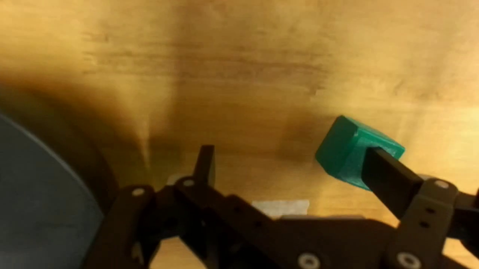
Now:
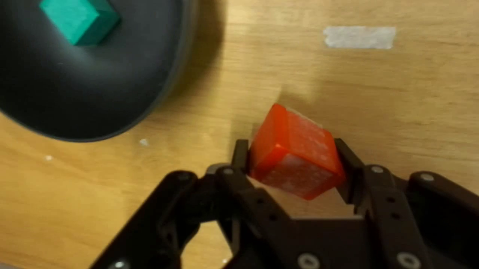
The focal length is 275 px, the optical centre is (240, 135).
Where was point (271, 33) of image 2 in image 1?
hidden
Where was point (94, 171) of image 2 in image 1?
out of view
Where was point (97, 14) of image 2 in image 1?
out of view
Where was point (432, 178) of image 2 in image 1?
on the gripper
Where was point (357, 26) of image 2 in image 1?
[278, 200]
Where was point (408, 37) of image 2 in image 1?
[319, 206]
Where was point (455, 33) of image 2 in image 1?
[351, 202]
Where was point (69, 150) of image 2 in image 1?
out of view
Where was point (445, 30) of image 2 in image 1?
[344, 200]
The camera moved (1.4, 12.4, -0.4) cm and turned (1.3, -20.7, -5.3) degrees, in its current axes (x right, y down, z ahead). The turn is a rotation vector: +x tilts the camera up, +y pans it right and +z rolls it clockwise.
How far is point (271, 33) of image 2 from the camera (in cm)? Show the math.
In image 1: hidden, so can't triangulate
Depth ≈ 18.6 cm
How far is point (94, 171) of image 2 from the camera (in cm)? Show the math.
In image 1: out of view, so can't triangulate
Depth ≈ 25.9 cm
